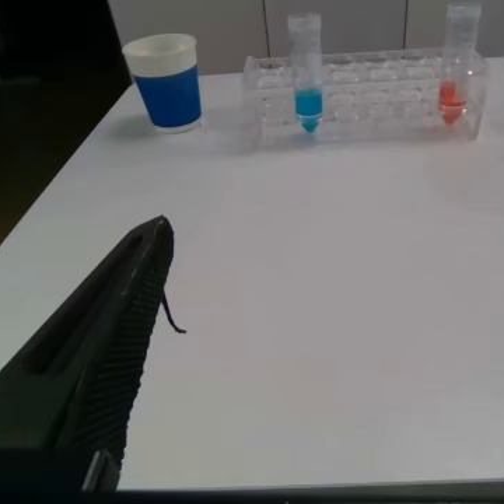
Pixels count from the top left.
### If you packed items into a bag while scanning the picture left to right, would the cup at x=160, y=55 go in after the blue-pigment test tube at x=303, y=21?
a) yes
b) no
b

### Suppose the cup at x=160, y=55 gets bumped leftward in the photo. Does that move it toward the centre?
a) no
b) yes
a

